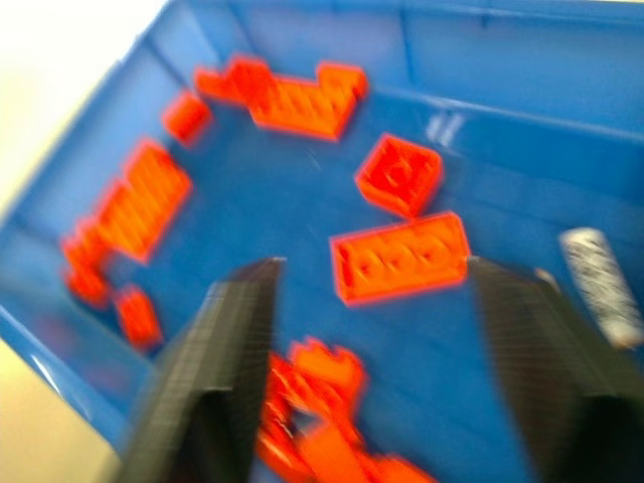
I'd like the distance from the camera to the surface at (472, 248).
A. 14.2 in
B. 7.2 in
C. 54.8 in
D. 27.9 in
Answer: B
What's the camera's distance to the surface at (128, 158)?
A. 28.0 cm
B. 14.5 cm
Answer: A
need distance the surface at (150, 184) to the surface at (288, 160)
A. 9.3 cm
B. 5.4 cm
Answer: A
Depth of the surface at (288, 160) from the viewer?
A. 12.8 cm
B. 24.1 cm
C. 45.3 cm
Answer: B
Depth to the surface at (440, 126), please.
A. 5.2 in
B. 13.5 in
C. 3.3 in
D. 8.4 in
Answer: D
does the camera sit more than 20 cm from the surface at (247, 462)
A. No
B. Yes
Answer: A
